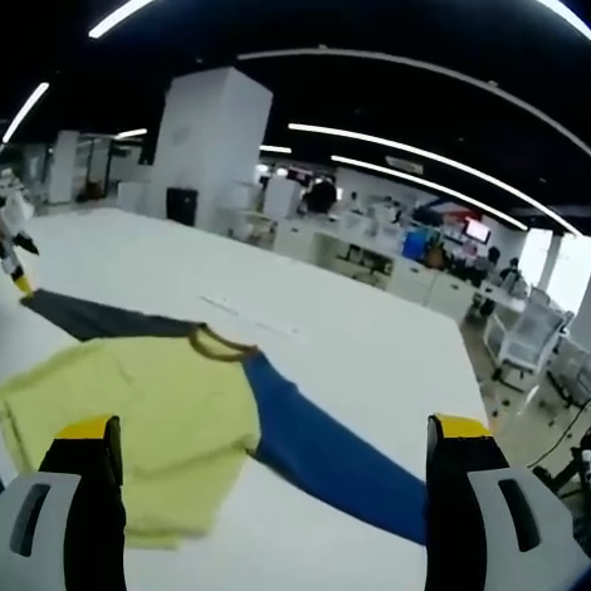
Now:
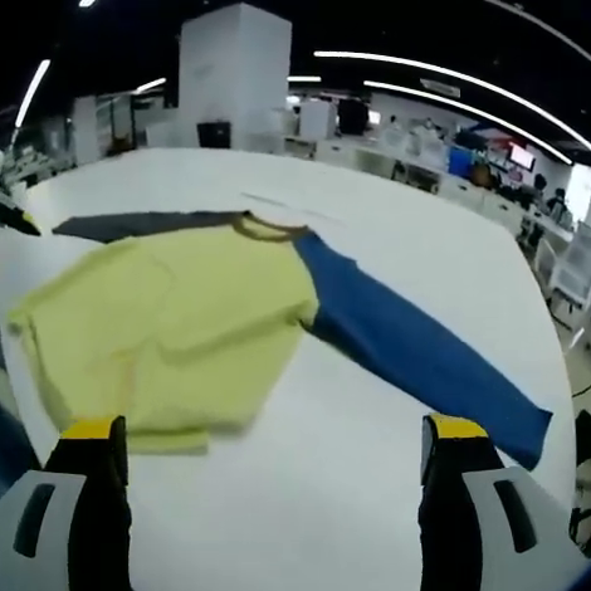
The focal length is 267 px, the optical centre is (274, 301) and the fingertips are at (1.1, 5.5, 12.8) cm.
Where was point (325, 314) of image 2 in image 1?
[266, 444]
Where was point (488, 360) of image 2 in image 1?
[411, 472]
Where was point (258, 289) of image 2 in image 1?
[210, 416]
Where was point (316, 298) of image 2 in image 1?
[259, 429]
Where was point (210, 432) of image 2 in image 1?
[174, 537]
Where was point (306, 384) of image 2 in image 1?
[250, 506]
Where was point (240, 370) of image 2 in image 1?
[196, 490]
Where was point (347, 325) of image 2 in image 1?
[286, 454]
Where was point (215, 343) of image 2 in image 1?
[174, 466]
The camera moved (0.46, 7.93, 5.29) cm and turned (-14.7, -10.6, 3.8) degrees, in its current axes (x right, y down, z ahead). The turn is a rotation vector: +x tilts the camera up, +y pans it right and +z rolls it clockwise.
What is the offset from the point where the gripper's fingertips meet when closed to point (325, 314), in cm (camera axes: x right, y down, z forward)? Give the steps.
Same point in image 1: (266, 444)
Lens distortion: too large to triangulate
Depth by eye ≈ 26.3 cm
Right of the camera = (x - centre x) * depth / focal length = (325 - 274) * 26.3 / 267 = 5.0 cm
Down from the camera = (y - centre y) * depth / focal length = (314 - 301) * 26.3 / 267 = 1.3 cm
Offset = (right, down, depth) - fingertips = (5.0, 1.3, 26.3) - (1.1, 5.5, 12.8) = (3.9, -4.2, 13.5) cm
Is that point where the fingertips would close? no
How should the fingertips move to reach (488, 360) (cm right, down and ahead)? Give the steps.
Same point in image 1: (411, 472)
Lens distortion: too large to triangulate
Depth by eye ≈ 23.3 cm
Right of the camera ≈ 25.2 cm
Down from the camera ≈ 6.9 cm
Offset = (right, down, depth) - fingertips = (25.2, 6.9, 23.3) - (1.1, 5.5, 12.8) = (24.1, 1.4, 10.5) cm
Is that point where the fingertips would close? no
